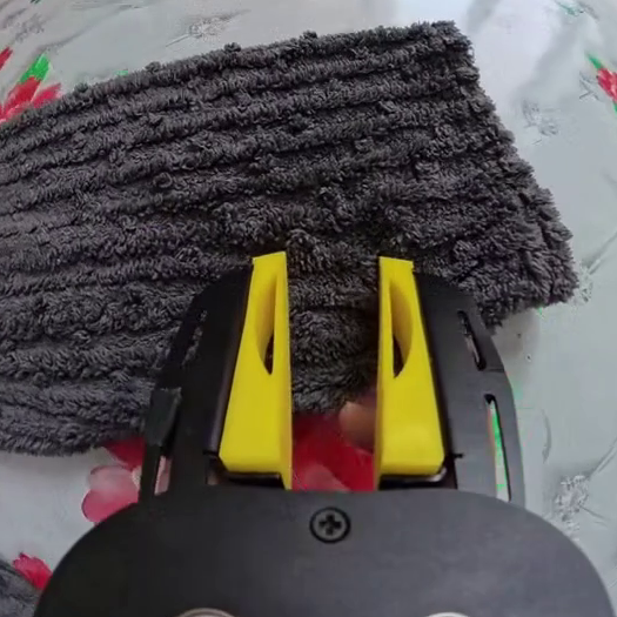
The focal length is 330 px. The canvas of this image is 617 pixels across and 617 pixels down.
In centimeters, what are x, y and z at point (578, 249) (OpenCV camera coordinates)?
(19.9, -3.8, 19.2)

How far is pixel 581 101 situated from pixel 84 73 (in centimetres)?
49.4

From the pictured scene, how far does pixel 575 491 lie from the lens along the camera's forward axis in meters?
0.165

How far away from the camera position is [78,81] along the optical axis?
0.224m

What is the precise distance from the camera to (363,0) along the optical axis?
234mm

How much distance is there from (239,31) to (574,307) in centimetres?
35.4

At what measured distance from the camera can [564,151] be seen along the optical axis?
0.206m

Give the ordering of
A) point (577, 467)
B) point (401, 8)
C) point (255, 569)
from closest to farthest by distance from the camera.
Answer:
point (255, 569), point (577, 467), point (401, 8)

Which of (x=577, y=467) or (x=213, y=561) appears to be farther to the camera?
(x=577, y=467)

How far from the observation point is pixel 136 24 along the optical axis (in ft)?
0.770

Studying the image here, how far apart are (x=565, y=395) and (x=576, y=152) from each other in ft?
0.664

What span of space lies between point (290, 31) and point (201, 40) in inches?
3.21

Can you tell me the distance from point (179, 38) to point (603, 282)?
1.367 feet

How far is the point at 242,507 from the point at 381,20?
35.5cm

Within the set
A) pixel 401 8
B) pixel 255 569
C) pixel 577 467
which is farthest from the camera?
pixel 401 8

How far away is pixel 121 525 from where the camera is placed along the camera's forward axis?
0.155 ft

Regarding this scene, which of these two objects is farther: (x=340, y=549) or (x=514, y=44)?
(x=514, y=44)

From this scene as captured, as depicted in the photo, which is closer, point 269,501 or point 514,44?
point 269,501

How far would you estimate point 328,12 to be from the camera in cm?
23.0

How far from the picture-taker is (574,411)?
6.86 inches

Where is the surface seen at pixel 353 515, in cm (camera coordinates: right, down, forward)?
(0.7, 3.5, 5.0)

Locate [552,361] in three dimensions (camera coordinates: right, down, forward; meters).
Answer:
(0.158, 0.038, 0.180)

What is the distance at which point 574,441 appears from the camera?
6.73 inches
